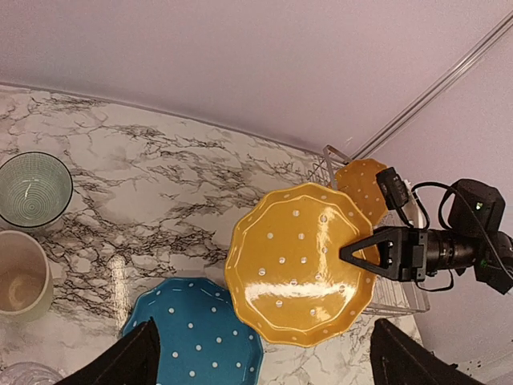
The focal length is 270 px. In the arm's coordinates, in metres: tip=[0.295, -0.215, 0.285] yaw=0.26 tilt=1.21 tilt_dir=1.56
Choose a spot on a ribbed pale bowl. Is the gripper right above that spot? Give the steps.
Ribbed pale bowl: pixel (34, 188)
Where the gripper would land: (135, 361)
Offset right in the image ≈ -0.203 m
Offset up in the image ≈ 0.178 m
Image right, in the arm's axes = (cos(yaw), sin(yaw)) = (cos(0.26), sin(0.26)) = (0.966, 0.257)
Image up, in the arm's axes = (-sin(yaw), cos(yaw)) = (-0.257, 0.966)
Move = offset right × image right + offset up × image up = -0.203 × (0.966, 0.257) + 0.178 × (-0.257, 0.966) = (-0.242, 0.120) m
Goal = tip + move = (0.295, -0.215) + (-0.242, 0.120) = (0.053, -0.095) m
Length of the move = √((-0.242)² + 0.120²) = 0.270 m
Lined up (within 0.02 m)? 0.270 ≥ 0.02, so no
